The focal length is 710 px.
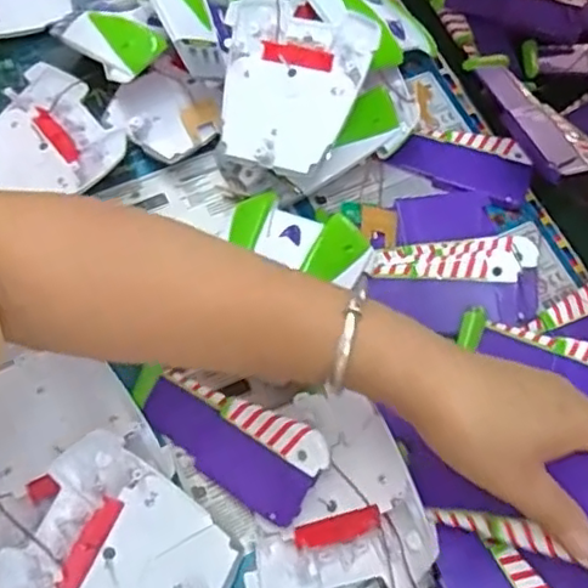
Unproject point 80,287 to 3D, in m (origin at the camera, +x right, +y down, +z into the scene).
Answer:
(-0.093, -0.003, 0.310)

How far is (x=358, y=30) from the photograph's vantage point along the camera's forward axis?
434mm

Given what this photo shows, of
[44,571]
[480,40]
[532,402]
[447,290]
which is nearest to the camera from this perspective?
[532,402]

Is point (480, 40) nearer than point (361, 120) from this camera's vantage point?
No

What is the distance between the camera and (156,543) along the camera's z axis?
1.261 ft

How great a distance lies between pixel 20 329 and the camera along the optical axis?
12.62 inches

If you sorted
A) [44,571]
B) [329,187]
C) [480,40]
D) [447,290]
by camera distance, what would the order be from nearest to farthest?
[44,571], [447,290], [329,187], [480,40]

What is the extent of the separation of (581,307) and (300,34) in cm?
24.9

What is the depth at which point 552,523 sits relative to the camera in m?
0.324

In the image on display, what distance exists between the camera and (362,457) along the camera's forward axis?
0.396 m

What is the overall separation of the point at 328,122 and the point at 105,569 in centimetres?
27.8

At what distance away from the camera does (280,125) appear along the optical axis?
0.438 m

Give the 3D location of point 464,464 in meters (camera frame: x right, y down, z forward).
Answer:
(0.075, 0.074, 0.317)

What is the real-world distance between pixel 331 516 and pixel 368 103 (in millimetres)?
250

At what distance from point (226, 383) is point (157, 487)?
0.076 meters

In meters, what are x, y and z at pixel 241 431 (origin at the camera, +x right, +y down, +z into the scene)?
(-0.029, 0.075, 0.400)

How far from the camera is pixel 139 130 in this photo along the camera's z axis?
0.468 meters

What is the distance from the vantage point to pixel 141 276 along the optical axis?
1.010 feet

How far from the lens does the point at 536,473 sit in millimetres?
317

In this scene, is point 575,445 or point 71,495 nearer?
point 575,445

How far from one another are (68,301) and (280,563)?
18.8 cm

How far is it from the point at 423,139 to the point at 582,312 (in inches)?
6.22
